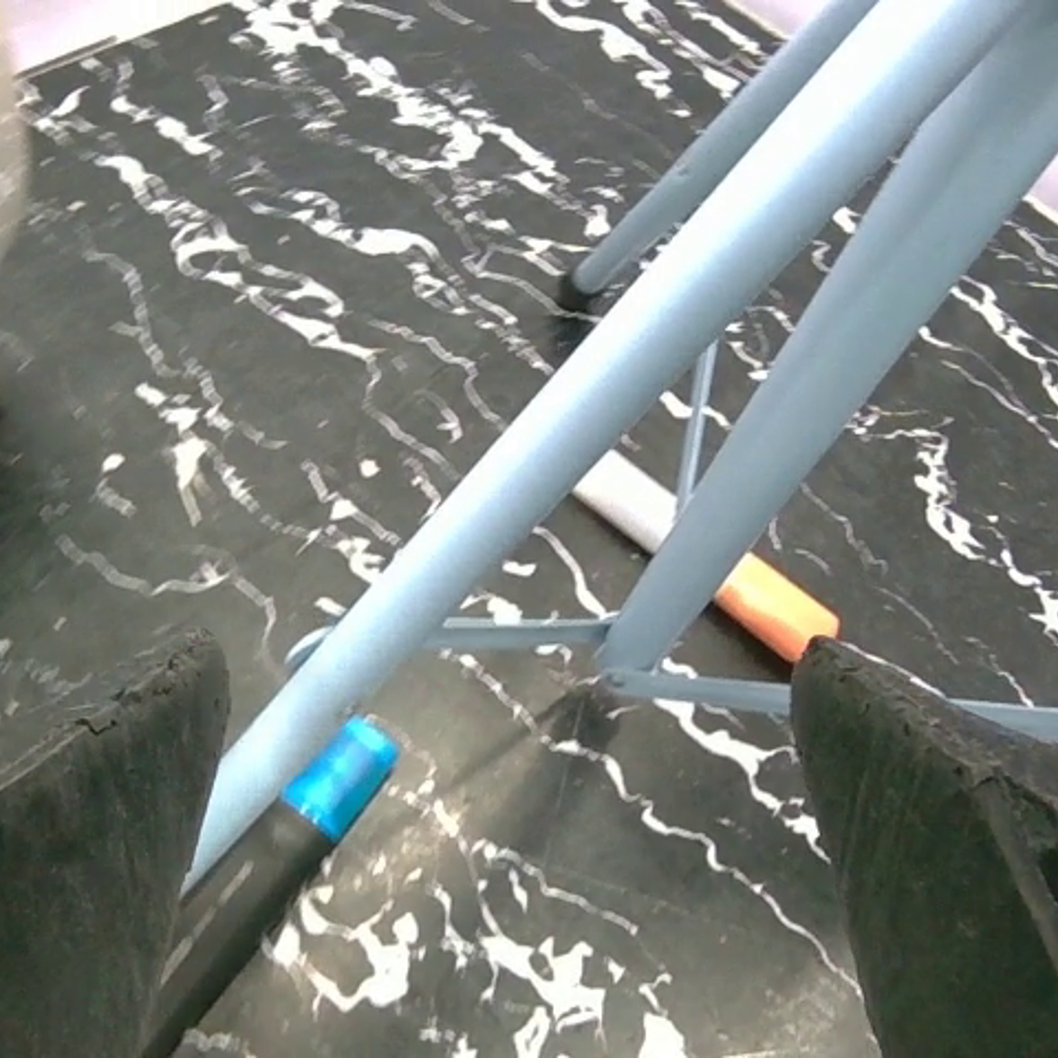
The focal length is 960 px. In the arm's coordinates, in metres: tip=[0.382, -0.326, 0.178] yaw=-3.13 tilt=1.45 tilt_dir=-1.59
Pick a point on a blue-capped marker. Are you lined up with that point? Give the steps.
Blue-capped marker: at (239, 902)
Spot straight below the gripper: (401, 887)
Error right in the picture ≈ -0.046 m
Error up in the picture ≈ -0.007 m
Picture right, in the arm's axes = (cos(yaw), sin(yaw)) = (cos(-3.13), sin(-3.13)) = (-1.000, -0.012)
Picture up, in the arm's axes = (-sin(yaw), cos(yaw)) = (0.012, -1.000)
Move = error right * picture right + error up * picture up = -0.046 * (-1.000, -0.012) + (-0.007) * (0.012, -1.000) = (0.046, 0.008) m
Target = tip + move = (0.382, -0.326) + (0.046, 0.008) = (0.428, -0.318) m
Distance to move = sqrt(0.046^2 + 0.008^2) = 0.047 m
Lined up (within 0.02 m)? 0.047 >= 0.02, so no
